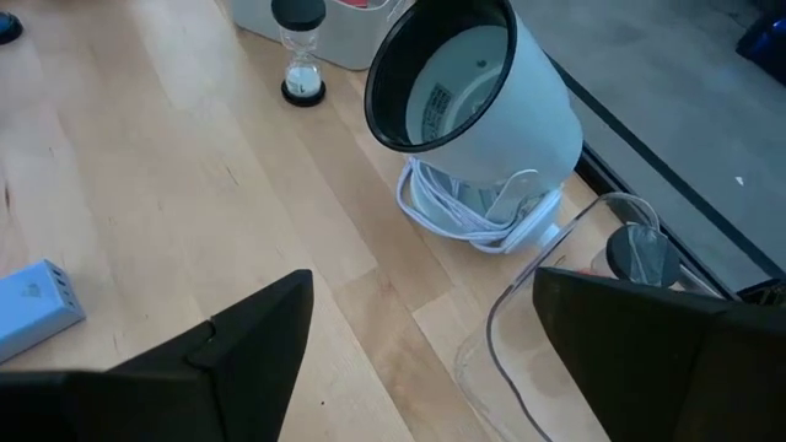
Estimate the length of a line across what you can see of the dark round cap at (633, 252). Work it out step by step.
Actual span ≈ 4.6 cm
Opposite edges: (606, 248), (678, 260)
Span in pixels = √((678 − 606)² + (260 − 248)²) = 73 px
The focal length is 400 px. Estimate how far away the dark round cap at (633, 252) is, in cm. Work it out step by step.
Distance from the camera = focal length × actual span / span in pixels = 400 × 4.6 / 73 = 25.2 cm
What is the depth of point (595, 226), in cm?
39.6
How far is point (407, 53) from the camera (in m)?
0.283
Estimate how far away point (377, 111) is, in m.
0.274
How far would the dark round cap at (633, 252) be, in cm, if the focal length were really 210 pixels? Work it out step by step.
Distance from the camera = focal length × actual span / span in pixels = 210 × 4.6 / 73 = 13.2 cm
